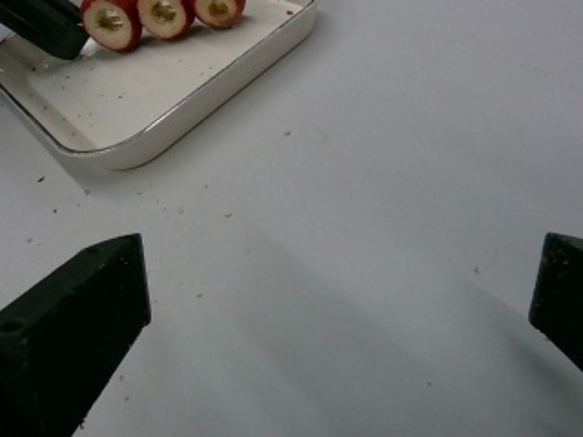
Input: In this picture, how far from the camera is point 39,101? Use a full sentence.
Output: The picture puts point 39,101 at a depth of 21.7 cm.
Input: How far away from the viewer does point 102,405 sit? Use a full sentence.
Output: The distance between the camera and point 102,405 comes out to 11.9 cm.
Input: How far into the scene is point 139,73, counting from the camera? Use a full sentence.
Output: The z-distance from the camera to point 139,73 is 21.0 cm.
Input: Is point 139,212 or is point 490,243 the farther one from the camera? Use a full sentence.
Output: Depth comparison of point 139,212 and point 490,243: the farther is point 139,212.
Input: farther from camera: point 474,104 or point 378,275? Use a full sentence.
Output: Depth comparison of point 474,104 and point 378,275: the farther is point 474,104.
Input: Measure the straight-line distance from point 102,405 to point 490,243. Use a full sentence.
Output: Measured in 3D, the distance from point 102,405 to point 490,243 is 12.7 cm.
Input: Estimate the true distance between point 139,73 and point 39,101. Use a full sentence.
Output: The segment joining point 139,73 and point 39,101 has a length of 5.9 cm.
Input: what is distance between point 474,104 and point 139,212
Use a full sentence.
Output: Point 139,212 lies at a distance from point 474,104 of about 14.0 cm.
